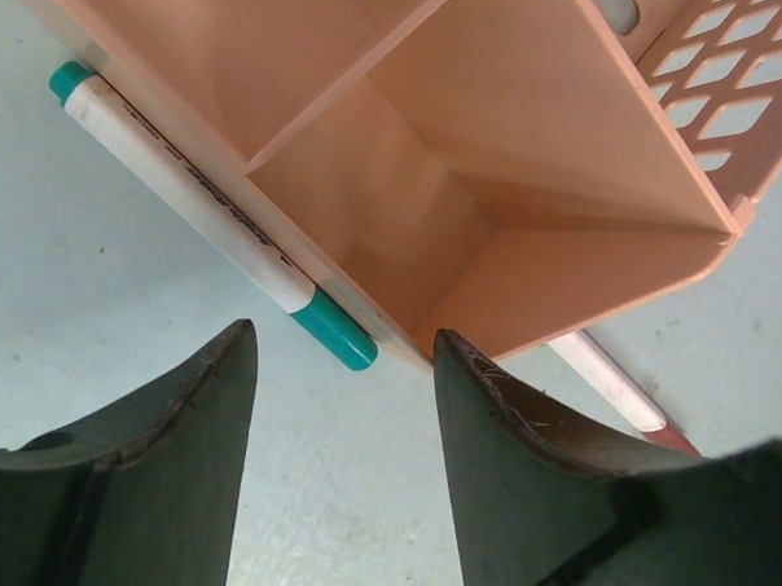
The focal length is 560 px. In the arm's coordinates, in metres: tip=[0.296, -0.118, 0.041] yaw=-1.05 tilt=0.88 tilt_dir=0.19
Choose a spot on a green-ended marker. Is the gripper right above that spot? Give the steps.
Green-ended marker: pixel (95, 104)
Spot straight below the gripper: (312, 329)
Error right in the picture ≈ -0.059 m
Error up in the picture ≈ 0.064 m
Picture right, in the arm's axes = (cos(yaw), sin(yaw)) = (cos(-1.05), sin(-1.05)) = (0.498, -0.867)
Picture up, in the arm's axes = (-sin(yaw), cos(yaw)) = (0.867, 0.498)
Move = error right × picture right + error up × picture up = -0.059 × (0.498, -0.867) + 0.064 × (0.867, 0.498) = (0.026, 0.083) m
Goal = tip + move = (0.296, -0.118) + (0.026, 0.083) = (0.322, -0.035) m
Length of the move = √(0.026² + 0.083²) = 0.087 m
Lined up (within 0.02 m)? 0.087 ≥ 0.02, so no
